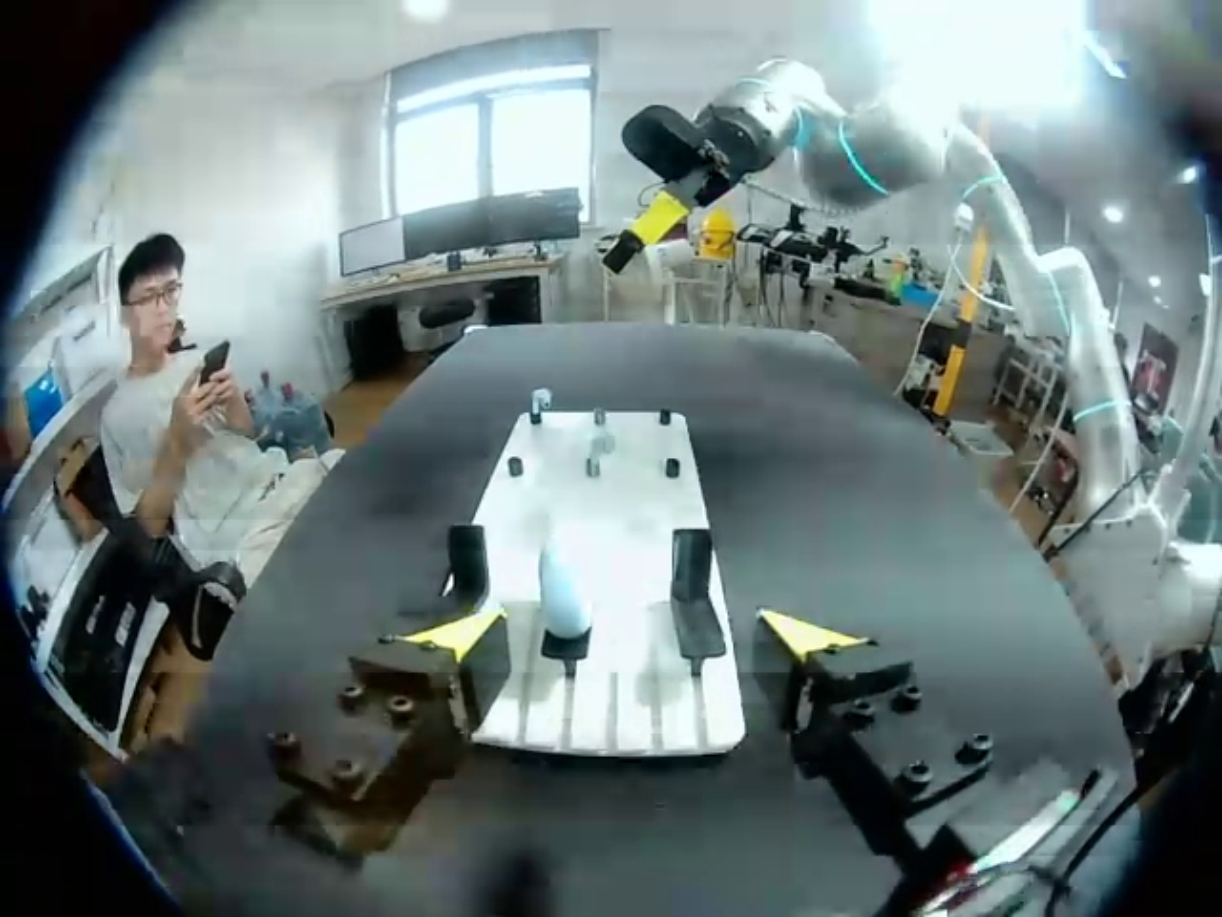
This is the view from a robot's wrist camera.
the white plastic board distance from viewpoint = 0.16 m.
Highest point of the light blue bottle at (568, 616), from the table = 0.06 m.
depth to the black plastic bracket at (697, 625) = 0.17 m.
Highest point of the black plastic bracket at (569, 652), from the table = 0.03 m.
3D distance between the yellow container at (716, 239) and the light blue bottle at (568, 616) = 2.29 m.
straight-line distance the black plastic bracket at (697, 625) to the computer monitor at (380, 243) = 2.83 m.
